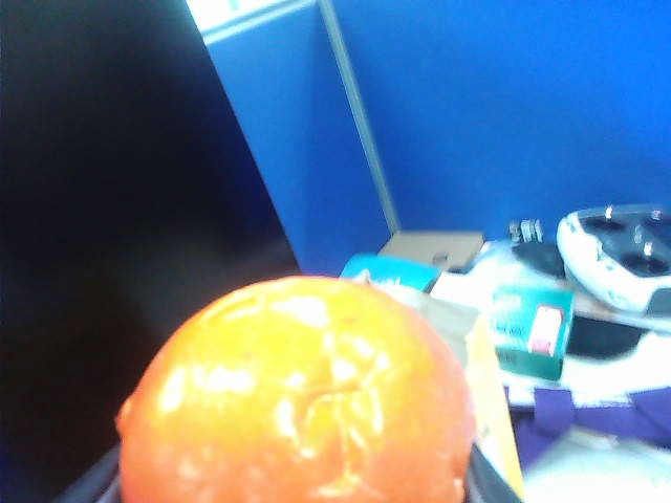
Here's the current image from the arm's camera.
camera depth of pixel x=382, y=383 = 7.7 cm.
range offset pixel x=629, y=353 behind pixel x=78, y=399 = 17.3 cm.
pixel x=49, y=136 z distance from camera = 31.6 cm.
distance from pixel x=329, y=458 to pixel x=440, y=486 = 2.0 cm.
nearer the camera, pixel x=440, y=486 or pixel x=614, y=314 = Pixel x=440, y=486.
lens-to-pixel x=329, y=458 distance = 7.0 cm.
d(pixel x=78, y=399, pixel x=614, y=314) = 53.4 cm.
